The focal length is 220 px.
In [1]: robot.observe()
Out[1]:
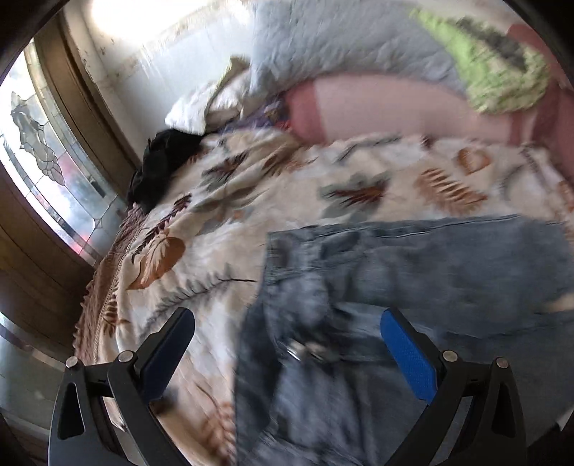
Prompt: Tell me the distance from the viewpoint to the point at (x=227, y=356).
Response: About 24cm

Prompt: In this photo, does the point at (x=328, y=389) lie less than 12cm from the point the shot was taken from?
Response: No

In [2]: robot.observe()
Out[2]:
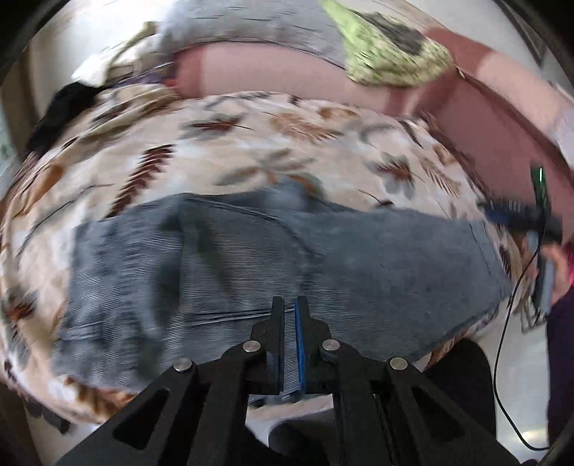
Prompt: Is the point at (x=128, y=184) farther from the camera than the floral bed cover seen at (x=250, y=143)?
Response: No

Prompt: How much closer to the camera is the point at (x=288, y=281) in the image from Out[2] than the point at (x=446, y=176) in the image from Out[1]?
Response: 14cm

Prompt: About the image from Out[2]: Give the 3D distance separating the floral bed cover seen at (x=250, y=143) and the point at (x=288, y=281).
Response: About 27cm

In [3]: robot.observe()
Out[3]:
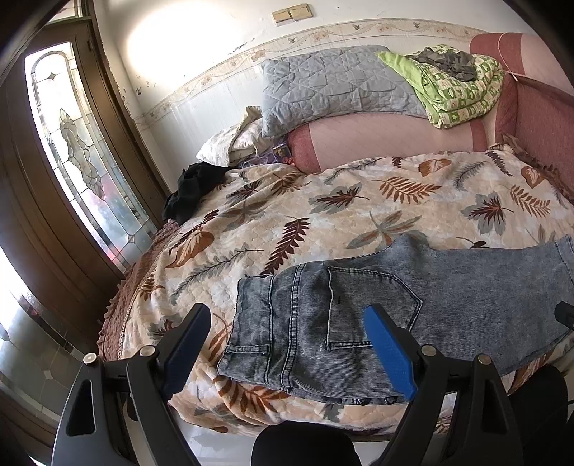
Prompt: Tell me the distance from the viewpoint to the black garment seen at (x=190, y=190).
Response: About 77cm

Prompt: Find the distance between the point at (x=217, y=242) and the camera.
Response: About 55cm

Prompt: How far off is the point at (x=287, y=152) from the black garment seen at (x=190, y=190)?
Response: About 40cm

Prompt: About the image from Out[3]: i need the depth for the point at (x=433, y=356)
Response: About 6cm

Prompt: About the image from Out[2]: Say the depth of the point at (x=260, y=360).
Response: About 7cm

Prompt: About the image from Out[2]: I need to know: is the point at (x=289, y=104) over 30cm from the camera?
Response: Yes

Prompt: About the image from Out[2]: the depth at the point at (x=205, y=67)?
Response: About 45cm

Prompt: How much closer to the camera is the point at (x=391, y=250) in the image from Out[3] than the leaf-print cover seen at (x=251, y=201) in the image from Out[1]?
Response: 10cm

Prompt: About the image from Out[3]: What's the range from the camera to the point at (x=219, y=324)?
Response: About 34cm

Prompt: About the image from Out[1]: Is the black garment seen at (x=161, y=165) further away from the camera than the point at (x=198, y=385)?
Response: Yes

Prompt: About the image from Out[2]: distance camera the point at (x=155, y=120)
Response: About 38cm

